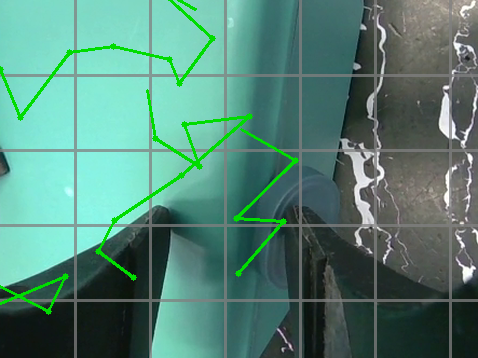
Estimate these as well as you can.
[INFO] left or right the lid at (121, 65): left
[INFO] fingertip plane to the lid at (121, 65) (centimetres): 3.4
